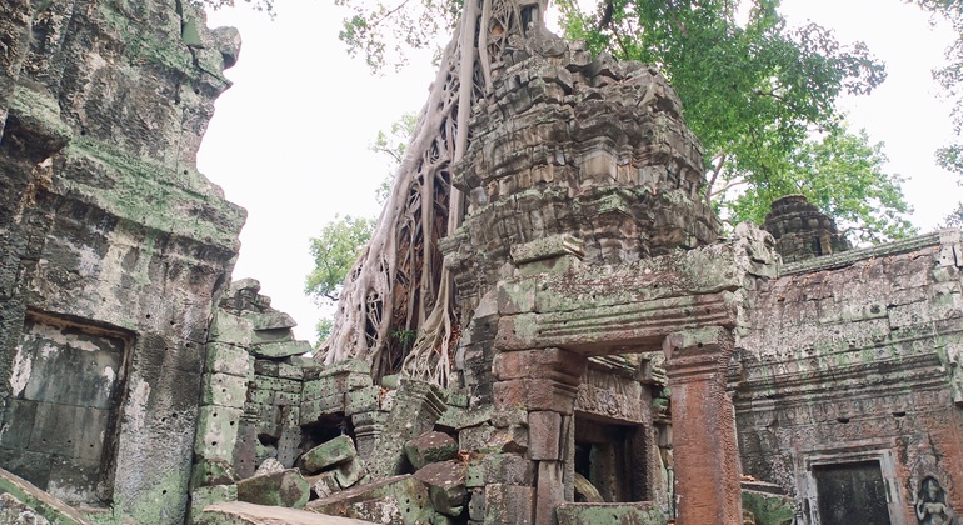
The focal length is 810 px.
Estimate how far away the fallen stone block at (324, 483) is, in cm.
621.1
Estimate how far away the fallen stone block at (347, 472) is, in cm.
644.9
